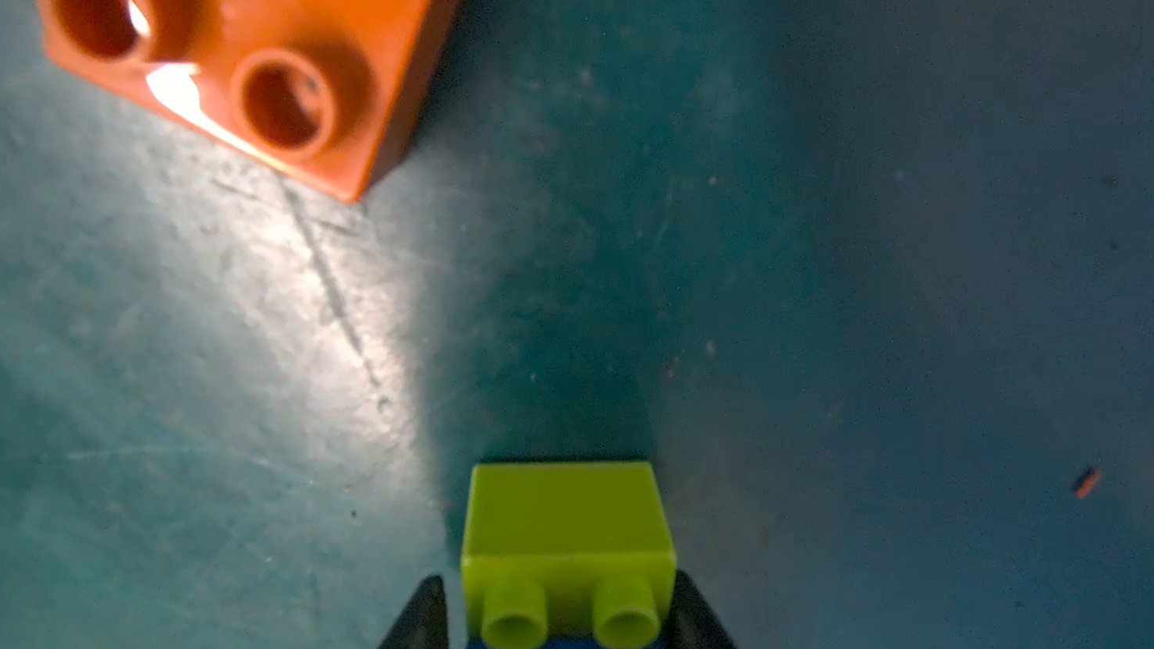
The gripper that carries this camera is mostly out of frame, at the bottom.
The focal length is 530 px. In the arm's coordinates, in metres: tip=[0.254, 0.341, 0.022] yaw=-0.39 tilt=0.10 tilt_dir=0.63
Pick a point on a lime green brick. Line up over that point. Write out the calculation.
Lime green brick: pixel (567, 549)
Spot straight below the gripper: (561, 580)
Error right in the picture ≈ -0.001 m
Error up in the picture ≈ 0.026 m
Picture right, in the arm's axes = (cos(yaw), sin(yaw)) = (cos(-0.39), sin(-0.39)) = (0.925, -0.380)
Picture up, in the arm's axes = (-sin(yaw), cos(yaw)) = (0.380, 0.925)
Move = error right × picture right + error up × picture up = -0.001 × (0.925, -0.380) + 0.026 × (0.380, 0.925) = (0.009, 0.024) m
Target = tip + move = (0.254, 0.341) + (0.009, 0.024) = (0.263, 0.365) m
Distance to move = √(0.009² + 0.024²) = 0.026 m
Lined up already (within 0.02 m)? 0.026 ≥ 0.02, so no
